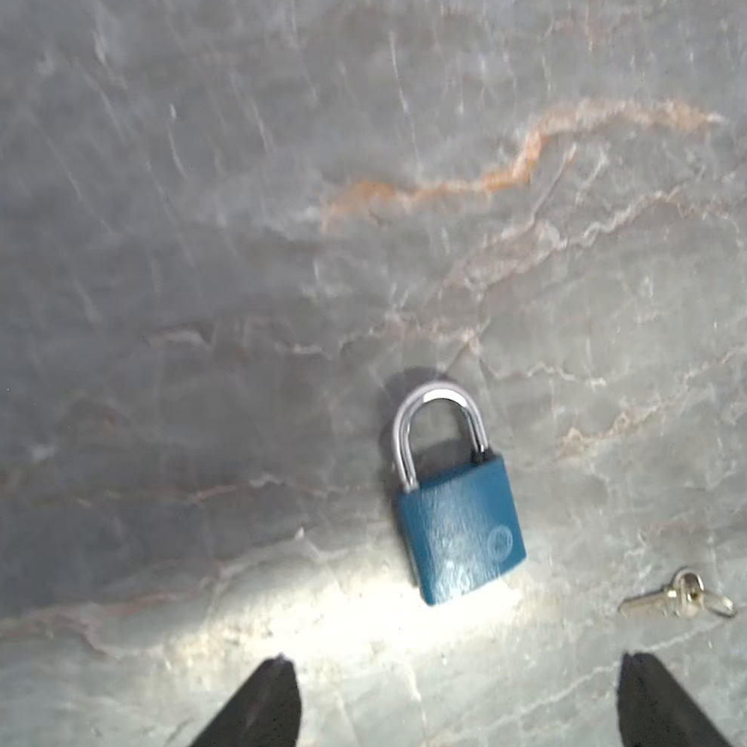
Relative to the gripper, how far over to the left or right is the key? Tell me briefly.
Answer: 96 millimetres right, roughly.
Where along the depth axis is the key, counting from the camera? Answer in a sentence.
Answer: It's roughly 213 millimetres from the lens.
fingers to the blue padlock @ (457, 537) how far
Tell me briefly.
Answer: 65 millimetres, roughly.
